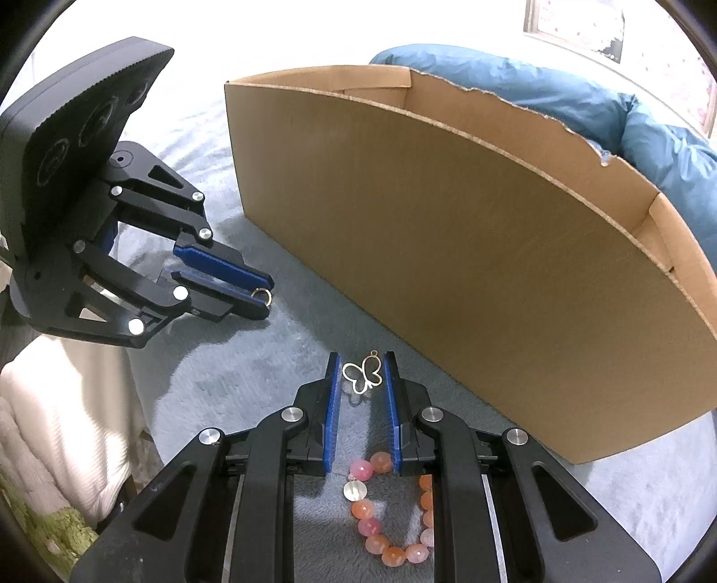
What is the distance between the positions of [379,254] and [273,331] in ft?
0.24

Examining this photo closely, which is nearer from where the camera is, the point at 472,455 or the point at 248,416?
the point at 472,455

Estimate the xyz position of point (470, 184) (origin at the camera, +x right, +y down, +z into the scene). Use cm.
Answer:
(2.7, -2.9, 6.4)

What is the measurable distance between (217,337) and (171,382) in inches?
1.48

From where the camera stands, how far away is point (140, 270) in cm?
15.6

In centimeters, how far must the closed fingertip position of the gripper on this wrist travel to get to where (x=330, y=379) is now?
3.3

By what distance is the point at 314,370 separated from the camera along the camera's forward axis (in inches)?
5.08

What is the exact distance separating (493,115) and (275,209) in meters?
0.21

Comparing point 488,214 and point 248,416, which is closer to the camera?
point 488,214

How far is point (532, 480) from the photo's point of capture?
4.8cm

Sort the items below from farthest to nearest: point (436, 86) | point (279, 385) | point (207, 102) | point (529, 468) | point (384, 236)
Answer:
point (207, 102), point (436, 86), point (279, 385), point (384, 236), point (529, 468)

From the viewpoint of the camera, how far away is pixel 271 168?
129 mm

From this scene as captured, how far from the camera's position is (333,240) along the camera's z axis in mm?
129

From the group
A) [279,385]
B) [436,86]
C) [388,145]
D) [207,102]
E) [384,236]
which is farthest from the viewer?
[207,102]

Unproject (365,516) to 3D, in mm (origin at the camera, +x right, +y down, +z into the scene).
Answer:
(-1, 91, 86)

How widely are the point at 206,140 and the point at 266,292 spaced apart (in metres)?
0.31

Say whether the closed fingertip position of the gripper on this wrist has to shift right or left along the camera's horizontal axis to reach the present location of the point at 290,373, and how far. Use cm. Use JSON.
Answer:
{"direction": "left", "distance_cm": 3.8}

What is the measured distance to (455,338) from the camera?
0.356 feet

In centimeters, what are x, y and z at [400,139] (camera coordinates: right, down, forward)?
(1.0, -4.5, 7.0)

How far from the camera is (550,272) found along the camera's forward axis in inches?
2.41

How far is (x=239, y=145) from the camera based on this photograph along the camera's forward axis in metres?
0.14

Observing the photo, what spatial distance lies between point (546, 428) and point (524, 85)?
0.65m

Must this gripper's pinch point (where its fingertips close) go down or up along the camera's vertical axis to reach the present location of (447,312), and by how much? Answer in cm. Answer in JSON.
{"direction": "up", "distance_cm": 3.0}

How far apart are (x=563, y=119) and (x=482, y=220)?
61.2 centimetres

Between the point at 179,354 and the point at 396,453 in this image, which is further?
the point at 179,354

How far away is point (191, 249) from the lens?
11.8 centimetres

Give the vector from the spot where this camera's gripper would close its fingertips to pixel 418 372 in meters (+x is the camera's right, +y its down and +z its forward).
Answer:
(0.025, 0.002, 0.003)
